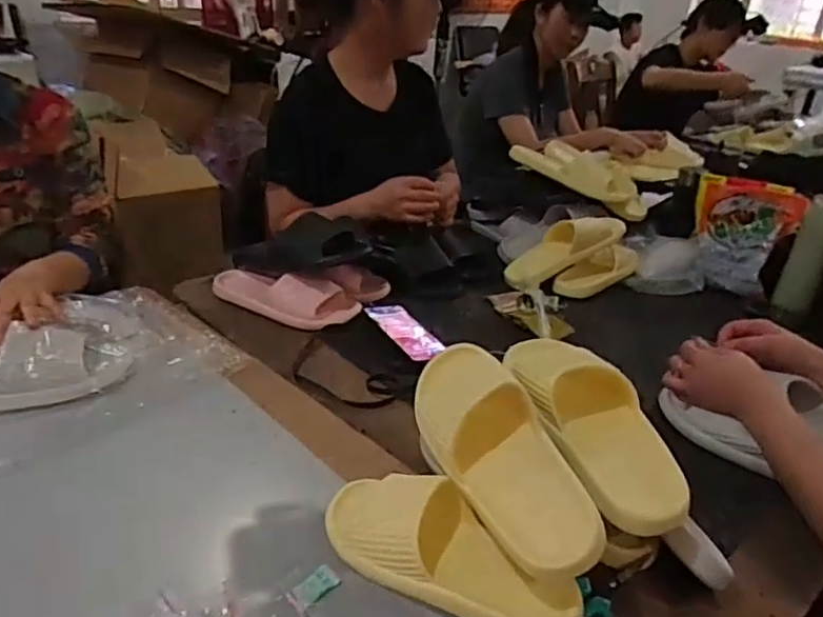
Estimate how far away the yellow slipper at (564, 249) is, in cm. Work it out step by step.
Edge pixels: (505, 282), (617, 218)
Physical span across the view ~ 24.0 cm
Span in the image = sqrt((617 - 505)**2 + (282 - 218)**2) = 129 px
Focal length ~ 620 px
Depth = focal length * physical span / span in the image = 620 * 24.0 / 129 = 115.3 cm
